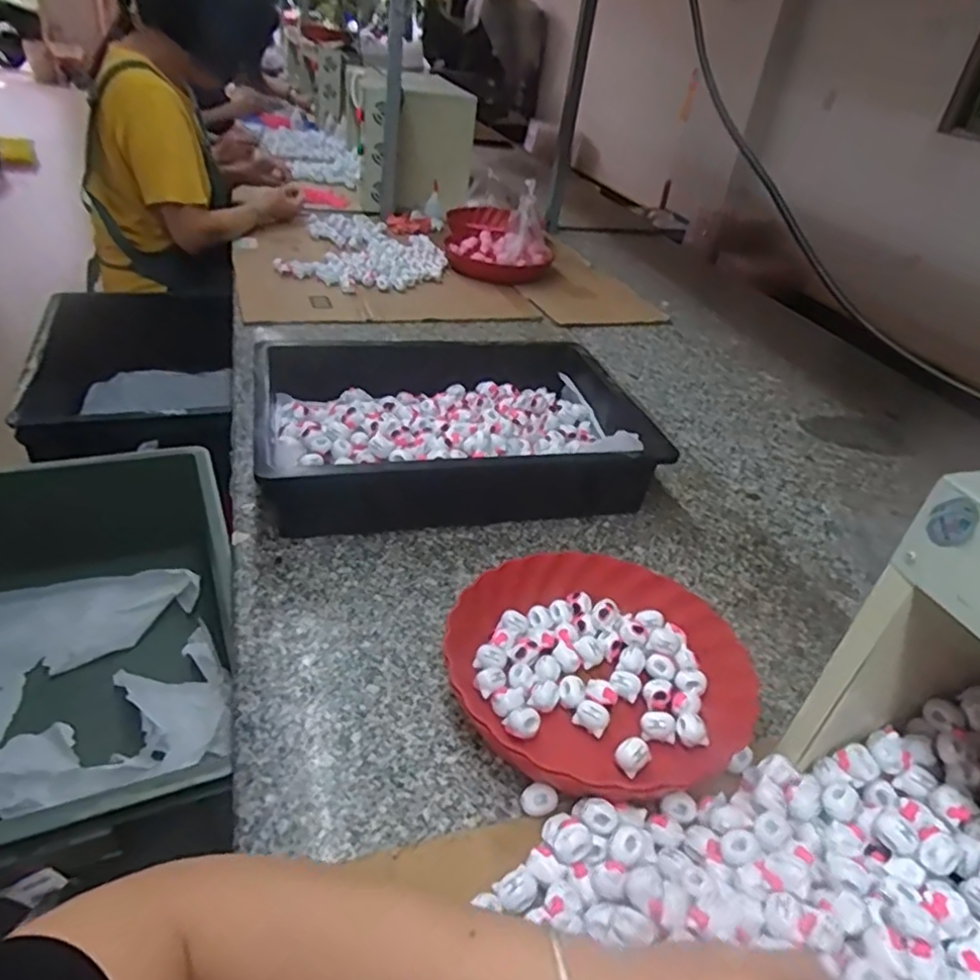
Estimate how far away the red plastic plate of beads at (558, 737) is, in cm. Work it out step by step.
Edge pixels: (447, 676), (756, 676)
True size ≈ 26.0 cm
Apparent size = 756 - 447 = 309 px
Focal length ≈ 680 px
Depth = focal length * true size / apparent size = 680 * 26.0 / 309 = 57.2 cm
